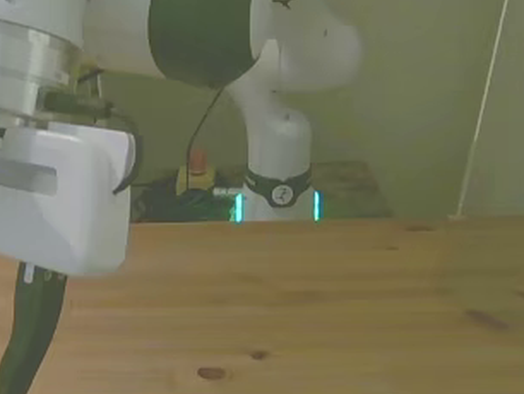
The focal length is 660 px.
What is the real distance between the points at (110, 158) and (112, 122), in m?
0.019
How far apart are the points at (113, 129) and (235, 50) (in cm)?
11.3
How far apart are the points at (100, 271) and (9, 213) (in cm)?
6.1
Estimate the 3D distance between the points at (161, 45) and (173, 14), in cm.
2.2
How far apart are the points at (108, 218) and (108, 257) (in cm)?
2.2
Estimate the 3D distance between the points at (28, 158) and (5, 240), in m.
0.047
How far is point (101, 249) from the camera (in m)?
0.352
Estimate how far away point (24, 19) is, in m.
0.352
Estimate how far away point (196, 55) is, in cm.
40.8
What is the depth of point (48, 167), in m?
0.358
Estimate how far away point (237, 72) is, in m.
0.432
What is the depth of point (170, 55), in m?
0.417
